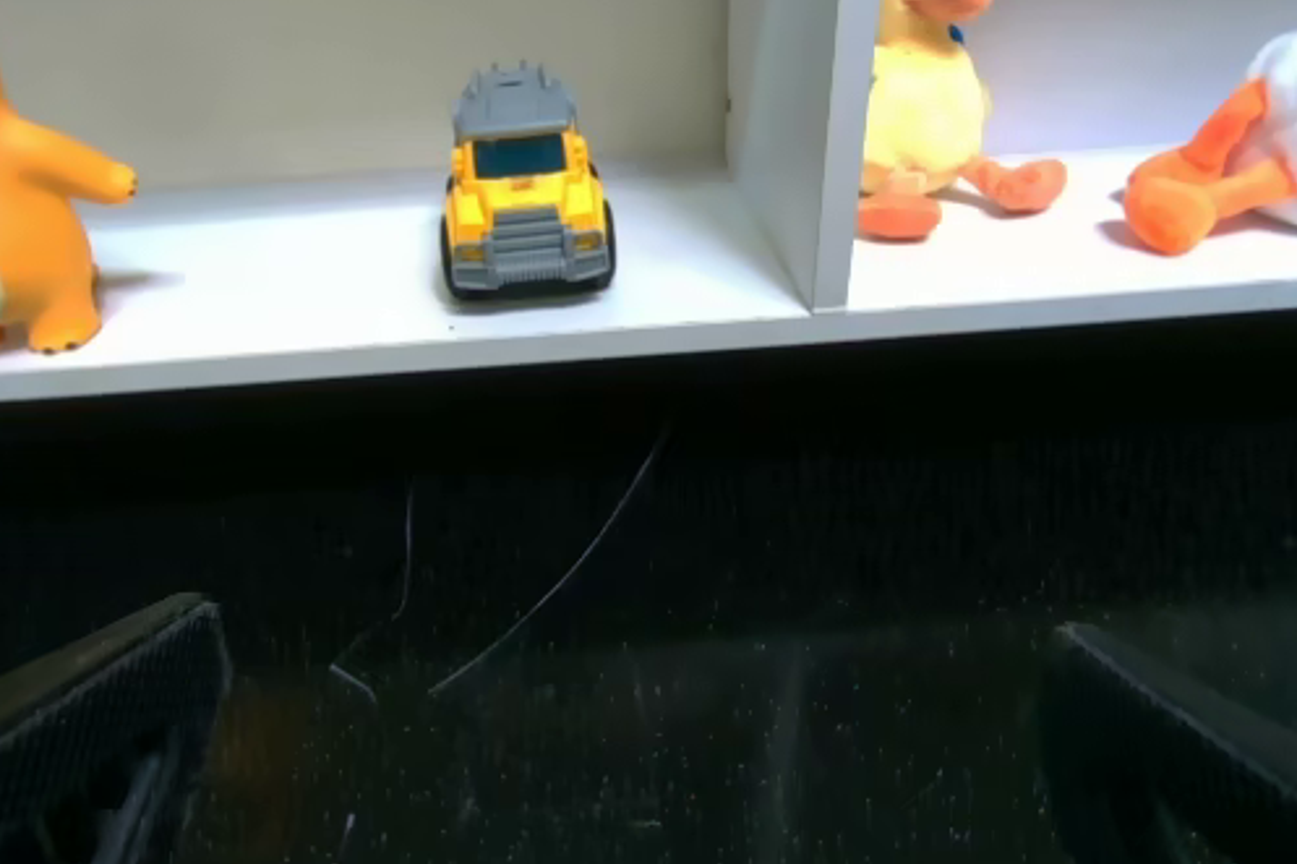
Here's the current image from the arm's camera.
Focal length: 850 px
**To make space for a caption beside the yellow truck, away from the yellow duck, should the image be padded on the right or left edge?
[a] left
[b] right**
a

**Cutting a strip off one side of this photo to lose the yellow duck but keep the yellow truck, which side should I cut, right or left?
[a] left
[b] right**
b

